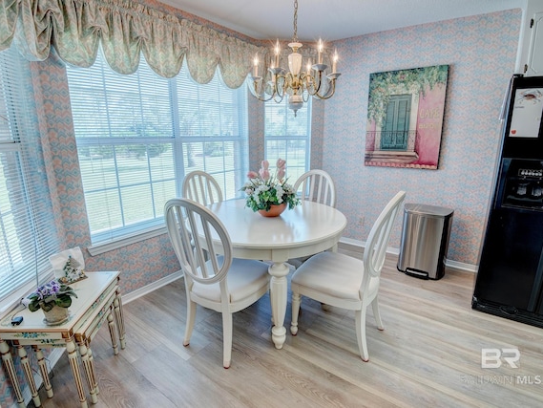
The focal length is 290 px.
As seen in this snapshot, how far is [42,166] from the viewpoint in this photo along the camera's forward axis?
1837 mm

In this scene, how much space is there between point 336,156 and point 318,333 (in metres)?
2.25

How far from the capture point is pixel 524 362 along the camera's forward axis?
5.98 ft

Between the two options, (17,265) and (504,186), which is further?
(504,186)

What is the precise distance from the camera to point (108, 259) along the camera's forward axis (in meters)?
2.31

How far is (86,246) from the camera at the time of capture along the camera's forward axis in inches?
84.3

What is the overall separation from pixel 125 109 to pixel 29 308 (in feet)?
5.24

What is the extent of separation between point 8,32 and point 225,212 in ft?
5.29

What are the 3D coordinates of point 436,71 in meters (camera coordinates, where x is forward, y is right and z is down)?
(2.87, 1.61, -1.29)

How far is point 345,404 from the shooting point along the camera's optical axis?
153 centimetres

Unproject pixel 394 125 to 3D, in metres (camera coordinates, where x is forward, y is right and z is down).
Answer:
(3.17, 1.33, -0.85)

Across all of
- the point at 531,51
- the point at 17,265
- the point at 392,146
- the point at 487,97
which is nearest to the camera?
the point at 17,265

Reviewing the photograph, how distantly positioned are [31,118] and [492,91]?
3.64 metres

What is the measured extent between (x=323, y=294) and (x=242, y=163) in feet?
6.88

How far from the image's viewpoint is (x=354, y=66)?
3.34 m

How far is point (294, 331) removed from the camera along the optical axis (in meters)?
2.05

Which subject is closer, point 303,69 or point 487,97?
point 487,97

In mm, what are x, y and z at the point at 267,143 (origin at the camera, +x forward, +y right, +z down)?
(3634, -51, -752)

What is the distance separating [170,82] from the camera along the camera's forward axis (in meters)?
2.63

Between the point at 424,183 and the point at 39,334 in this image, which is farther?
the point at 424,183

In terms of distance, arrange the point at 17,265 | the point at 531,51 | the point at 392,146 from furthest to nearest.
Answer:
the point at 392,146
the point at 531,51
the point at 17,265

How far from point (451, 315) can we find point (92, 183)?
295 centimetres

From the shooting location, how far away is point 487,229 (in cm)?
222
